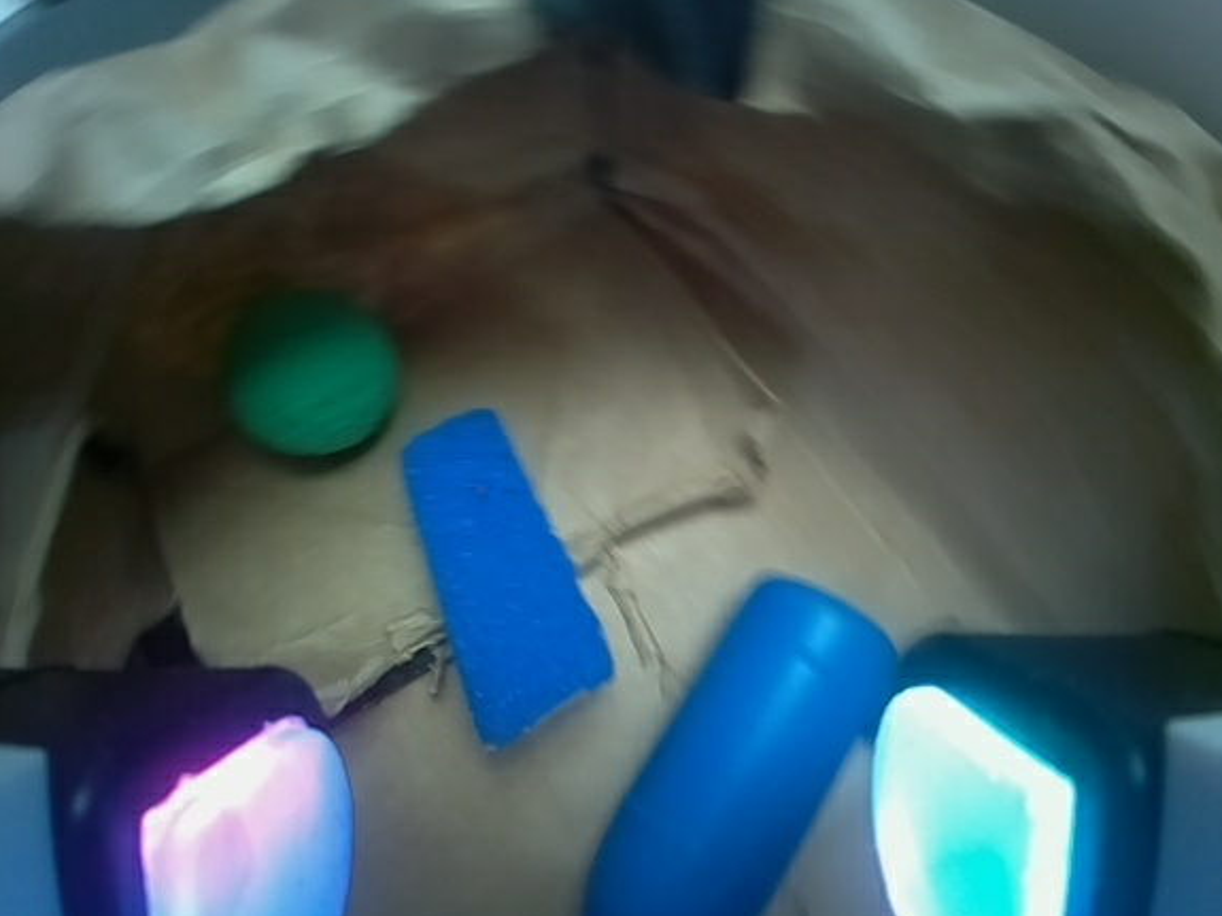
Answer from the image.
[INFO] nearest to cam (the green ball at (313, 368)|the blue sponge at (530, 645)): blue sponge
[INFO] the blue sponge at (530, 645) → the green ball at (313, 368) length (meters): 0.08
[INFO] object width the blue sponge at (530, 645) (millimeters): 27
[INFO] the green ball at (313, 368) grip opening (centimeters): 4
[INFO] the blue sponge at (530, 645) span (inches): 3
